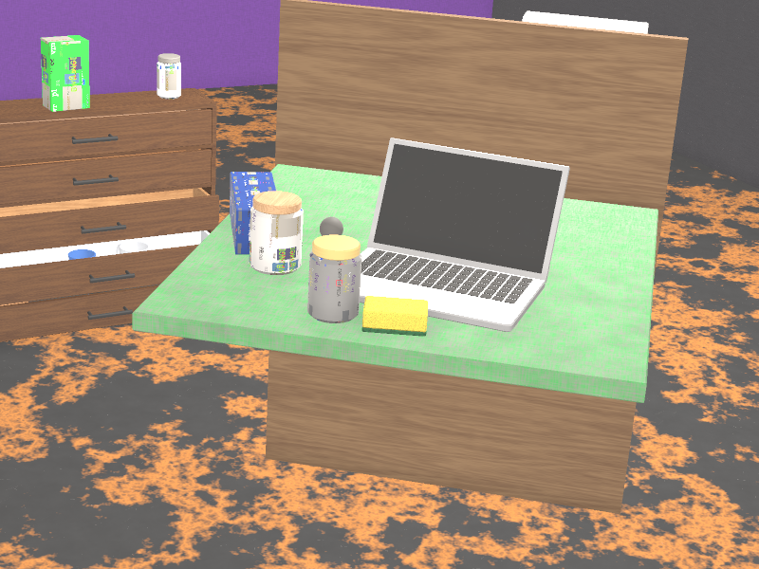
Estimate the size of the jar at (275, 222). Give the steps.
True size: about 13.0 cm
Endpoints: (274, 274), (277, 191)
Size in pixels = sqrt((277 - 274)^2 + (274 - 191)^2) = 83 px
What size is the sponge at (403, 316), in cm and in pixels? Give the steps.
True size: about 9.0 cm
Endpoints: (364, 313), (427, 318)
Size in pixels = sqrt((427 - 364)^2 + (318 - 313)^2) = 63 px
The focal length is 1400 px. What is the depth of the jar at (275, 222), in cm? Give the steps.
Distance from the camera = focal length * true size / size in pixels = 1400 * 13.0 / 83 = 219.3 cm
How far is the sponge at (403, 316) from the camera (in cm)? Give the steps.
Distance from the camera = focal length * true size / size in pixels = 1400 * 9.0 / 63 = 200.0 cm
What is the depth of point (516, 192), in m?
2.212
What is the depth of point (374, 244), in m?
2.273
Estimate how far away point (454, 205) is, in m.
2.240
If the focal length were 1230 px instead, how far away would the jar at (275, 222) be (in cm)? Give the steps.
Distance from the camera = focal length * true size / size in pixels = 1230 * 13.0 / 83 = 192.7 cm
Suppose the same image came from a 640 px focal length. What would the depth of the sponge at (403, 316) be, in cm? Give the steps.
Distance from the camera = focal length * true size / size in pixels = 640 * 9.0 / 63 = 91.4 cm
